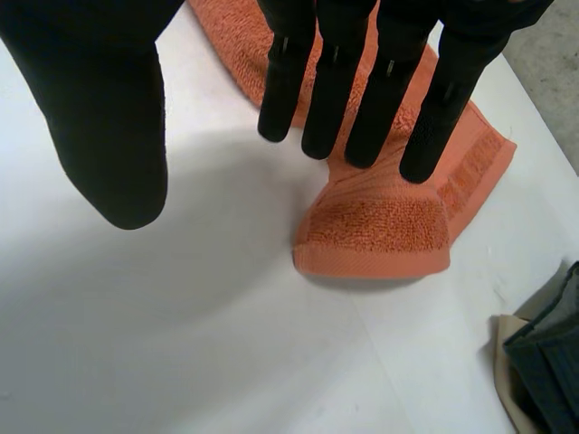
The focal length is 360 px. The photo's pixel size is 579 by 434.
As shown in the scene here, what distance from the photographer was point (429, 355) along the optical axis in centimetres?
23.2

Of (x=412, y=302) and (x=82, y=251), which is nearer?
(x=82, y=251)

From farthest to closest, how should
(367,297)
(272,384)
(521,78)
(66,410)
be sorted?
(521,78) → (367,297) → (272,384) → (66,410)

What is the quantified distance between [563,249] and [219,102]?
428mm

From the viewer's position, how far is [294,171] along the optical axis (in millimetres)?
221

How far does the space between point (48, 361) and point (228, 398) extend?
0.240ft

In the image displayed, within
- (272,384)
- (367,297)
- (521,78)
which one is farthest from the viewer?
(521,78)

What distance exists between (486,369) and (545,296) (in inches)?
5.57

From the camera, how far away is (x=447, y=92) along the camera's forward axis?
0.121 m

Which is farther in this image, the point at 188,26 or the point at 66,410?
the point at 188,26

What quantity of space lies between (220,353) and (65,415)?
0.202 ft

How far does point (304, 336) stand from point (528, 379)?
15.8cm

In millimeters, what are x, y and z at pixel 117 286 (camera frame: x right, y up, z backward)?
(-72, -31, -152)

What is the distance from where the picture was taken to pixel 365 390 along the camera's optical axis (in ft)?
0.644

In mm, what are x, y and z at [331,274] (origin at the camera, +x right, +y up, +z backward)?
(25, -34, -198)

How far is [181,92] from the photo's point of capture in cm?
20.3

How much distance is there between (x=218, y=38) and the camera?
22.7cm

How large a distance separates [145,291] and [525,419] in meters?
0.262

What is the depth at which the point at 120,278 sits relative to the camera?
6.04 inches

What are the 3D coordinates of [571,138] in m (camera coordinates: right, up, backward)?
(0.467, 0.124, -0.579)

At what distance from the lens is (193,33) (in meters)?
0.227

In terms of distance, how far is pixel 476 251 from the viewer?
312mm

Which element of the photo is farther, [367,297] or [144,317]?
[367,297]
